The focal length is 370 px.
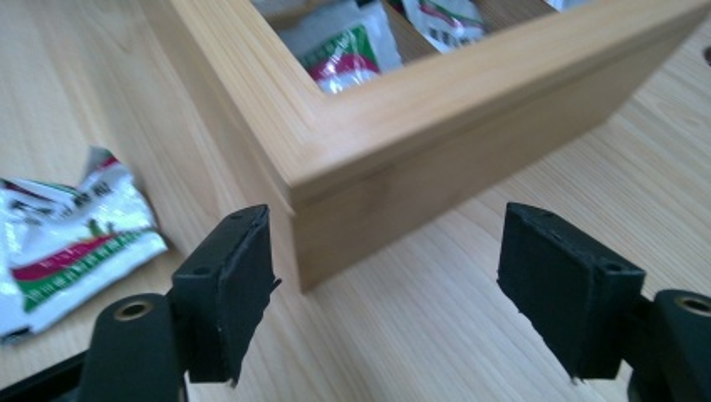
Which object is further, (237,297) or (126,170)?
(126,170)

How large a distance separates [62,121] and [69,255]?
0.305ft

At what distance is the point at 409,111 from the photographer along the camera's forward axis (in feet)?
0.33

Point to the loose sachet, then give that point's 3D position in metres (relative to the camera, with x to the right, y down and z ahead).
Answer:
(67, 226), at (-0.126, 0.012, 0.159)

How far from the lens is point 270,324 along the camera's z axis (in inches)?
6.14

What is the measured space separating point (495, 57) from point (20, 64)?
271mm

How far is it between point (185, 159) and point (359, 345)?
0.13 m

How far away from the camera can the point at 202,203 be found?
182mm

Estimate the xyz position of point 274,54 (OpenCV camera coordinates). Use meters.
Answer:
(-0.023, -0.043, 0.106)

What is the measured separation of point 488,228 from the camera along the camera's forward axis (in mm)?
190

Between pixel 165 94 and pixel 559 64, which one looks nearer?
pixel 559 64

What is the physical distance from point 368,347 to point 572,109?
14.5 centimetres

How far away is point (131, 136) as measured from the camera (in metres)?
0.20

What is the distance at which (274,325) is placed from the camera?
155 mm

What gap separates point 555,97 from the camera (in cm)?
14.6

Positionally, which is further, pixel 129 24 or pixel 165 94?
pixel 129 24

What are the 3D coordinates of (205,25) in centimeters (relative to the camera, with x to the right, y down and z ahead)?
(-4.6, -5.4, 11.1)

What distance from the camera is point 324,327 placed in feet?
0.52
